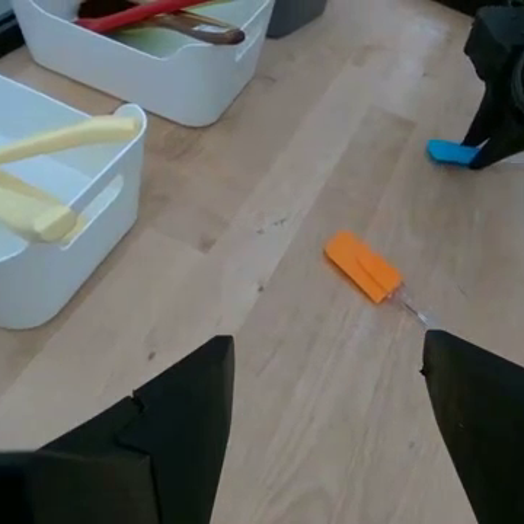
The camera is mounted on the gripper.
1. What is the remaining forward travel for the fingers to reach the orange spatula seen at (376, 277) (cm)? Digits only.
21.6
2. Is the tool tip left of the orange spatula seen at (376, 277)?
yes
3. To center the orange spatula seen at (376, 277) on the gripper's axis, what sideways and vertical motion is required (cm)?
5.6 to the right, 6.6 down
